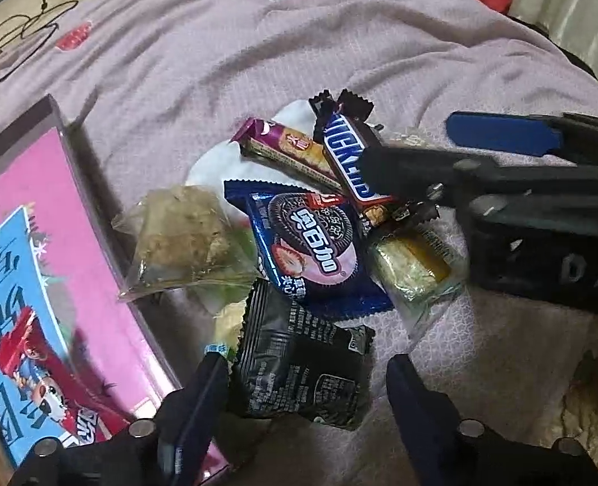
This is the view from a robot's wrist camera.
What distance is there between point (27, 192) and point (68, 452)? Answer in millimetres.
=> around 224 mm
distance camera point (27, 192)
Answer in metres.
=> around 0.20 m
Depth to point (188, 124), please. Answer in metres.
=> around 0.21 m
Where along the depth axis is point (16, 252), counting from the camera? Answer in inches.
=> around 7 in
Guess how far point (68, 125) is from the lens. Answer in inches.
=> around 9 in
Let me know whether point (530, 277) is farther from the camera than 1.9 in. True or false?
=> true
